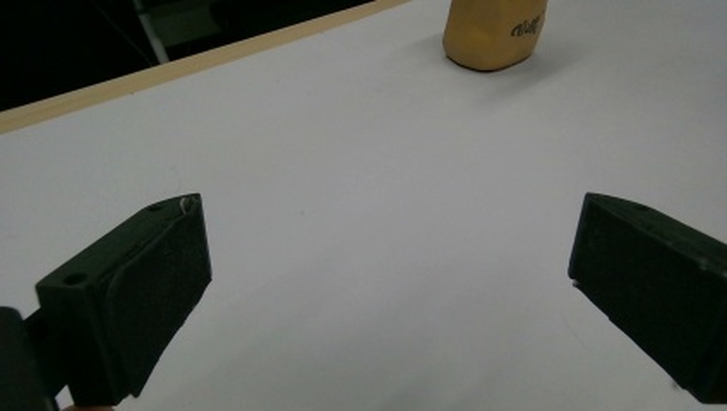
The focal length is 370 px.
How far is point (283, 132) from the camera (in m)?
0.27
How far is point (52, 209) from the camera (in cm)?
22.5
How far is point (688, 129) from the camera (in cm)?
24.9
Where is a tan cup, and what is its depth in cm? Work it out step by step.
Pixel: (494, 33)
Edge pixels: (444, 35), (539, 35)
Size in the image = 539 - 444 = 95 px
True size ≈ 7.8 cm
Depth = focal length * true size / size in the image = 370 * 7.8 / 95 = 30.4 cm
